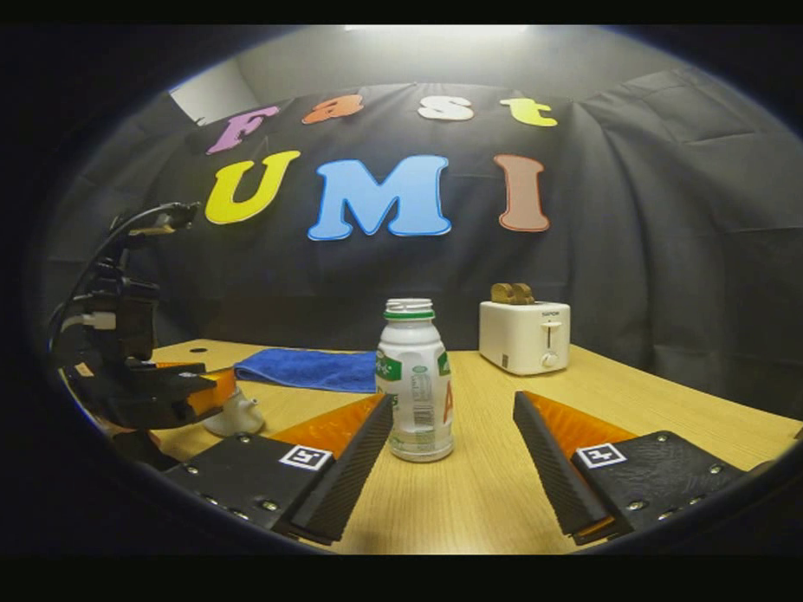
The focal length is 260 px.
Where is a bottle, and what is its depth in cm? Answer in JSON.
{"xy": [413, 362], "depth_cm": 19.6}
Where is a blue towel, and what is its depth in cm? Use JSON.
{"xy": [286, 366], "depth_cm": 39.7}
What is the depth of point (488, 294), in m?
0.637
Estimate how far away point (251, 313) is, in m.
0.603
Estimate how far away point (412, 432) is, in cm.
20.5
